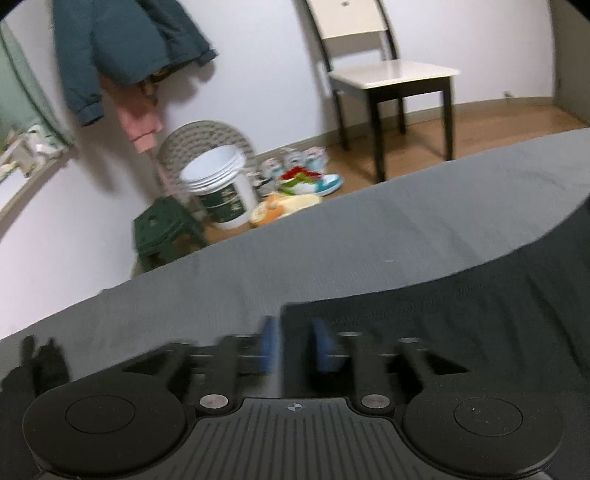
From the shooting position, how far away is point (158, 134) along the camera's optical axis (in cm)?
108.0

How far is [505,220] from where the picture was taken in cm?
16.7

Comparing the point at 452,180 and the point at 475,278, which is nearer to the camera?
the point at 475,278

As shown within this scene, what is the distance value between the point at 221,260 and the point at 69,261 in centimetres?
73.6

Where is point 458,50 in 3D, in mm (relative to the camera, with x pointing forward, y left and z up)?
(981, -888, 1106)

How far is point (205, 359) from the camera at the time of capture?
8.3 cm

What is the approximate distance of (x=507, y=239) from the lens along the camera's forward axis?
0.156 metres

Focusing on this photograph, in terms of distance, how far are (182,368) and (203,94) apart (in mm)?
1251

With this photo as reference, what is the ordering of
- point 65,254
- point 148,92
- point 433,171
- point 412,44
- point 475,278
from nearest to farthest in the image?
point 475,278 < point 433,171 < point 65,254 < point 148,92 < point 412,44

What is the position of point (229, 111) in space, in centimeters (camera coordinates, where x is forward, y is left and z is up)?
(110.2, 29.3, 64.8)

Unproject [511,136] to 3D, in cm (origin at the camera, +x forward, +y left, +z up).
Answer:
(101.1, -114.2, 62.1)

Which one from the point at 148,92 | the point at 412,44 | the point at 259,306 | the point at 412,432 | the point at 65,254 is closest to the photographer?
the point at 412,432

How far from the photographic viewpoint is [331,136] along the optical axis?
127.8 cm

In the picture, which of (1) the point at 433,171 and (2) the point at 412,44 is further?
(2) the point at 412,44

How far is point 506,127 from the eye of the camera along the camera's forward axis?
1076mm

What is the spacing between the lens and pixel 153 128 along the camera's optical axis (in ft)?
2.703

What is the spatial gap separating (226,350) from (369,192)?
186mm

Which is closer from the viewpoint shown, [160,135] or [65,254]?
[65,254]

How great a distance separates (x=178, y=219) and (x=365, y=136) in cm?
100.0

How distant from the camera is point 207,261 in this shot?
0.740ft

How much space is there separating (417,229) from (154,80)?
107.0 cm

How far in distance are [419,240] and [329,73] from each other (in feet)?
3.387

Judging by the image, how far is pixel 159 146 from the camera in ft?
3.669
